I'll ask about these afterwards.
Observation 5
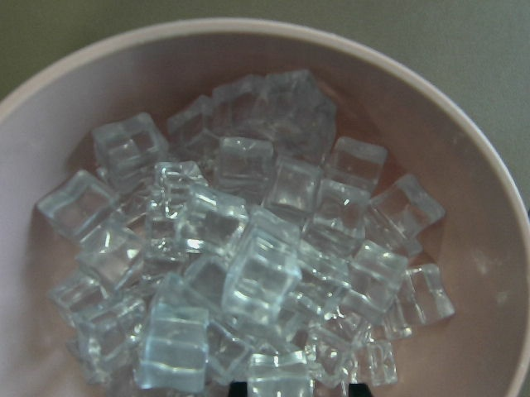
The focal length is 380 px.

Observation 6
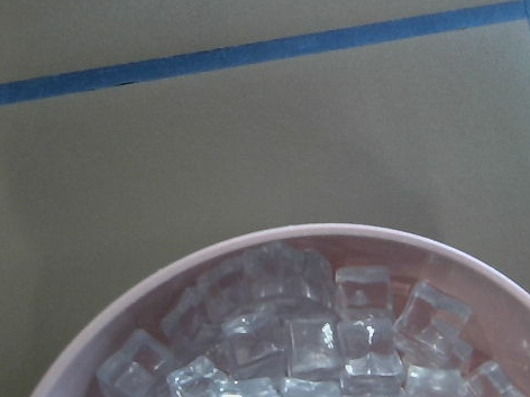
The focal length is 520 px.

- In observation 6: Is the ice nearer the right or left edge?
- right
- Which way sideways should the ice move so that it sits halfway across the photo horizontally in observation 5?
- right
